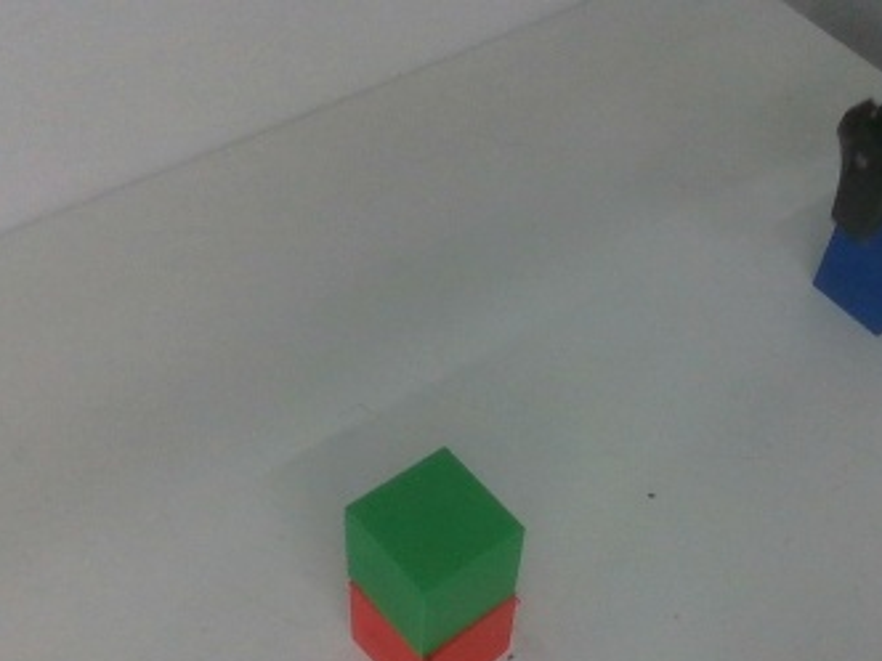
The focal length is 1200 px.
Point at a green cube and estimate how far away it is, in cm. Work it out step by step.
Location: (434, 532)
Opposite edges: (387, 484), (482, 615)
Apparent size = √((482 - 387)² + (615 - 484)²) = 162 px
True size ≈ 6.6 cm
Distance from the camera = focal length × true size / apparent size = 1200 × 6.6 / 162 = 48.9 cm
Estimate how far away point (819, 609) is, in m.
0.571
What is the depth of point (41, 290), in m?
0.665
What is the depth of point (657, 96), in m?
0.796
